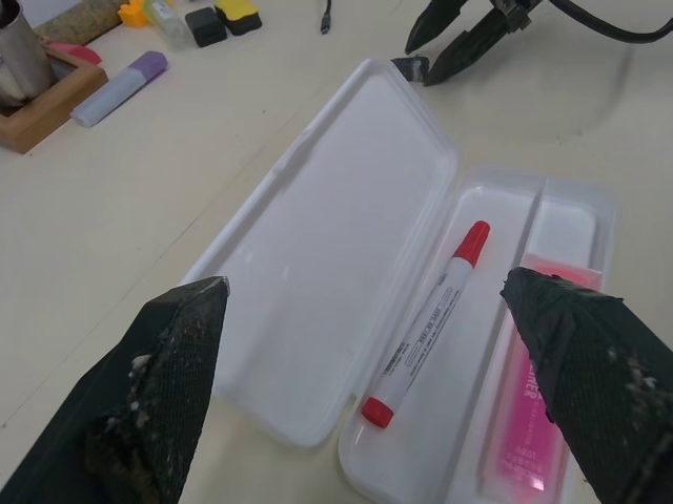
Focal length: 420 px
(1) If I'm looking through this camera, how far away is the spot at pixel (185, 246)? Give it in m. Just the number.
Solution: 0.284
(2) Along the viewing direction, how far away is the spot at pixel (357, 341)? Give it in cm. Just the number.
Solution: 20.1
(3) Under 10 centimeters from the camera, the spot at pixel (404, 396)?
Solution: no
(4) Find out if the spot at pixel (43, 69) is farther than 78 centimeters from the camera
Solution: no
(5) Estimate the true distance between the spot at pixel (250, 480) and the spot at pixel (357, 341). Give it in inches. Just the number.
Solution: 3.0
